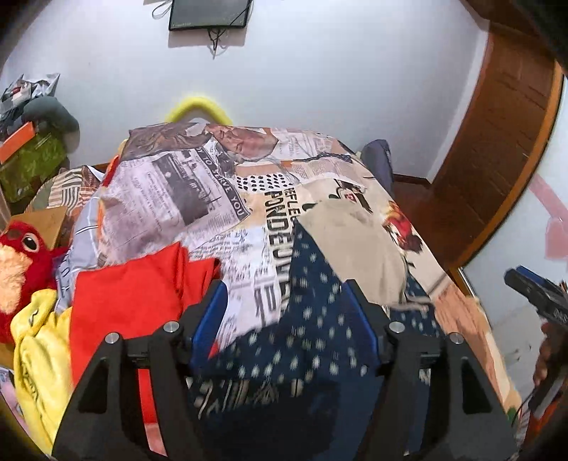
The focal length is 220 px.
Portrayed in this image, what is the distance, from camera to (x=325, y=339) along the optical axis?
231mm

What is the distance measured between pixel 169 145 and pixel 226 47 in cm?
87.1

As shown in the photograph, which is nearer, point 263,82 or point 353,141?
point 263,82

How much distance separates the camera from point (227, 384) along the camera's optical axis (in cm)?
18.0

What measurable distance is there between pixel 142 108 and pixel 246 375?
1.369 m

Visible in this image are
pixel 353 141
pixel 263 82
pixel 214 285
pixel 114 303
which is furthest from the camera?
pixel 353 141

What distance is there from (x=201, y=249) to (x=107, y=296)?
0.659 feet

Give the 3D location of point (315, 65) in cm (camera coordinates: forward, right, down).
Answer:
(99.1, 17.5, -95.1)

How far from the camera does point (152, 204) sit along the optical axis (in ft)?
1.143

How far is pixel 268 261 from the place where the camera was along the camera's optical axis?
330 millimetres

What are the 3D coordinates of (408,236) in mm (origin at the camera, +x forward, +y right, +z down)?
(498, 320, 18)

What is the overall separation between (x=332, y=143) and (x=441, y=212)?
1643 mm

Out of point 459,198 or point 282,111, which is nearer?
point 282,111

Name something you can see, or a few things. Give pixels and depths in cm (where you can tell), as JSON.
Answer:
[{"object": "navy garment", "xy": [312, 340], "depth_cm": 22.8}, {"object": "red cloth", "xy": [135, 298], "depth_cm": 24.1}, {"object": "bed", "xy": [212, 198], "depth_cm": 42.5}, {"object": "yellow cloth", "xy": [42, 348]}, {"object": "red plush toy", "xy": [17, 248]}]

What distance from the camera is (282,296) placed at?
11.71 inches

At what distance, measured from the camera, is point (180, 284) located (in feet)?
0.837

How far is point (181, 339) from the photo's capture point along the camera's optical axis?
6.8cm

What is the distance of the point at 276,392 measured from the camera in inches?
7.42
